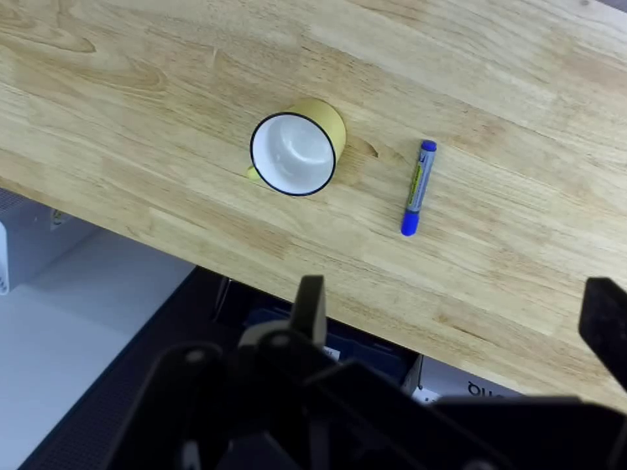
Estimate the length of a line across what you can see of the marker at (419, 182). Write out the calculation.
True size ≈ 13.0 cm
Edge pixels: (406, 236), (430, 140)
Size in pixels = √((430 − 406)² + (236 − 140)²) = 99 px
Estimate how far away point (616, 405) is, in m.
0.718
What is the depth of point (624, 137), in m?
0.533
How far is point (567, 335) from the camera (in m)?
0.676
